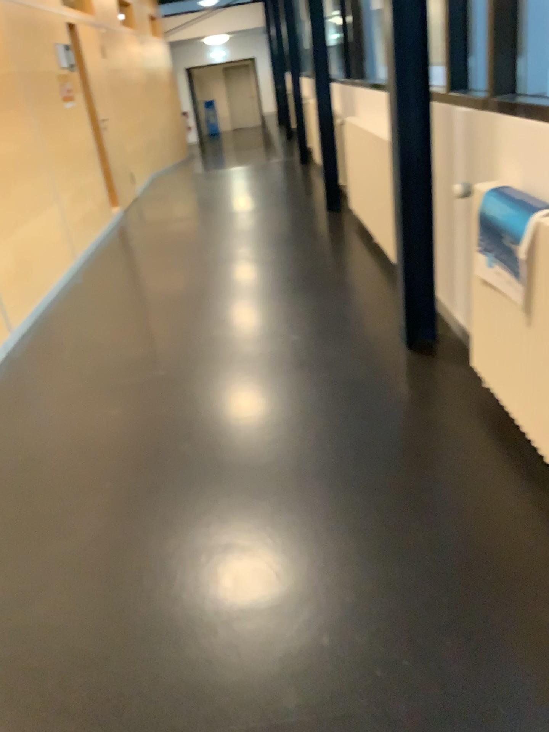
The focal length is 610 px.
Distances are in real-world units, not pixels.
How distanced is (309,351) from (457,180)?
42.7 inches

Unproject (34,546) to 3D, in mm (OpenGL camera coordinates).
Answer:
(-807, -636, -2076)

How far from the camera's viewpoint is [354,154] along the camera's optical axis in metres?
4.75

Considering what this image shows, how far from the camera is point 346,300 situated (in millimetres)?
3740

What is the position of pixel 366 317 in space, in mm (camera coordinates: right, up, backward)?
(522, 228, -3453)

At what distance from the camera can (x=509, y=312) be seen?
2.15m

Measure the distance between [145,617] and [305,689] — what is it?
514mm

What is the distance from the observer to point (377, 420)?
8.19ft

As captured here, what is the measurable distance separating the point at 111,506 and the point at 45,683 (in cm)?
71

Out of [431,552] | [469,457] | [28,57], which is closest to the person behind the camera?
[431,552]

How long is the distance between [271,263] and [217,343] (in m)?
1.40

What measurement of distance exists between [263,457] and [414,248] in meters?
1.23

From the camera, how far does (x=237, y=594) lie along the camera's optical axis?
177cm

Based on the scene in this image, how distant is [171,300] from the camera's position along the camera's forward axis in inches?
166

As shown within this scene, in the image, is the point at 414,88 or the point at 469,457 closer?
the point at 469,457

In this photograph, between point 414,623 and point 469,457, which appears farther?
point 469,457

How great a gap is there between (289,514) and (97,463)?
0.89m

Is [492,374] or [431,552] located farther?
[492,374]

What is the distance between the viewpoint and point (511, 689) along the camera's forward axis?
1398 millimetres

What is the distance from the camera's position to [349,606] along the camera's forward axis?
1674 millimetres

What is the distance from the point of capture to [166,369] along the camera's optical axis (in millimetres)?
3229

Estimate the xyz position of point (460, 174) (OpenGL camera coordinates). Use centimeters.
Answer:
(81, 79, -264)

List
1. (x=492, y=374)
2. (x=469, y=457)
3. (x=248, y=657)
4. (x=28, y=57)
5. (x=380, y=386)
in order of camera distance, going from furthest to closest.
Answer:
(x=28, y=57)
(x=380, y=386)
(x=492, y=374)
(x=469, y=457)
(x=248, y=657)
